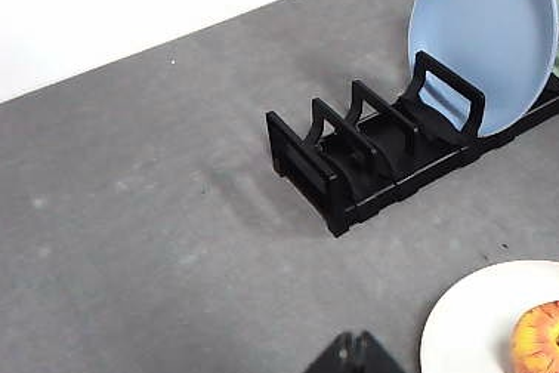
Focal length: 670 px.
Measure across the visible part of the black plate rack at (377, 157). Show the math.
Real size ≈ 13.1 cm
Opposite edges: (415, 60), (470, 162)
Apparent size = √((470 - 415)² + (162 - 60)²) = 116 px
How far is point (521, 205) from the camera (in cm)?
66.4
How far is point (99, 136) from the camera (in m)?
0.756
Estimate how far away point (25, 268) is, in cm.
63.1
